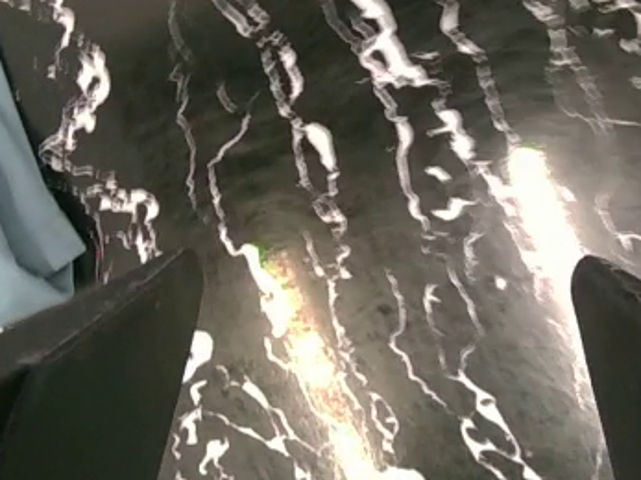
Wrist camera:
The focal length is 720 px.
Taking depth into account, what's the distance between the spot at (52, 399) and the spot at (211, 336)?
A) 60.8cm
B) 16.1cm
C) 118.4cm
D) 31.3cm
D) 31.3cm
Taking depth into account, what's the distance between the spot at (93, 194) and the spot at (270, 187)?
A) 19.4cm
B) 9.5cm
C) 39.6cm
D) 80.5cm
B) 9.5cm
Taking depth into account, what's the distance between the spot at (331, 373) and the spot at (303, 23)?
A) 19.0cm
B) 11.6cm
A) 19.0cm
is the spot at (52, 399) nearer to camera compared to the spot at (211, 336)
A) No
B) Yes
B) Yes
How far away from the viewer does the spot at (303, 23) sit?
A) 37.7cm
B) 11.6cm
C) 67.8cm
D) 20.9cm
A) 37.7cm
